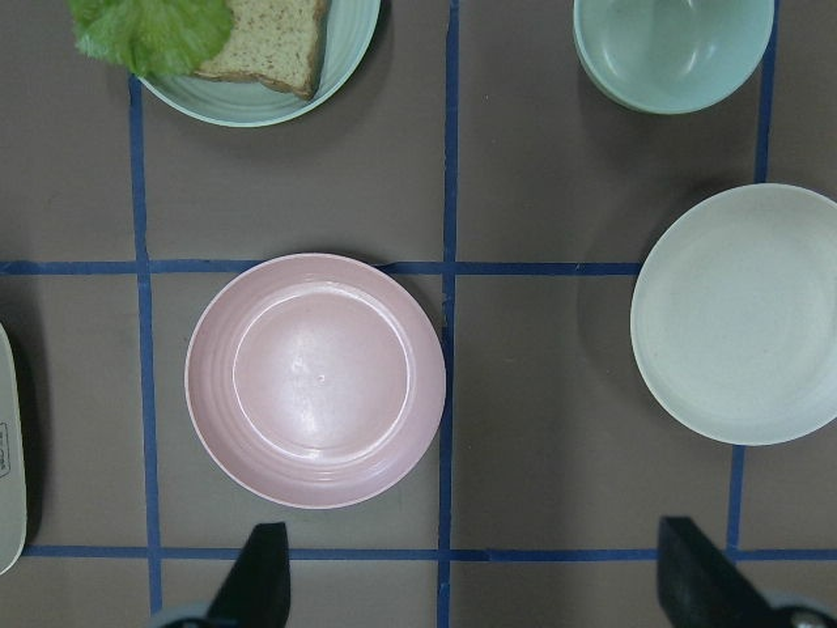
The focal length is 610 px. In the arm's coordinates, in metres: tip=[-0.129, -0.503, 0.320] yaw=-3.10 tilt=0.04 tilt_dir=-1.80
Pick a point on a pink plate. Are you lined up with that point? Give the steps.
Pink plate: pixel (315, 365)
Where the gripper would land: (436, 359)
Error right in the image: about -0.098 m
Error up in the image: about -0.004 m
Image right, in the arm's axes = (cos(yaw), sin(yaw)) = (cos(-3.10), sin(-3.10)) = (-0.999, -0.042)
Image up, in the arm's axes = (-sin(yaw), cos(yaw)) = (0.042, -0.999)
Move = error right * image right + error up * image up = -0.098 * (-0.999, -0.042) + (-0.004) * (0.042, -0.999) = (0.098, 0.008) m
Target = tip + move = (-0.129, -0.503) + (0.098, 0.008) = (-0.031, -0.495) m
Distance to move = sqrt(0.098^2 + 0.008^2) = 0.098 m
Lined up (within 0.02 m)? 0.098 >= 0.02, so no
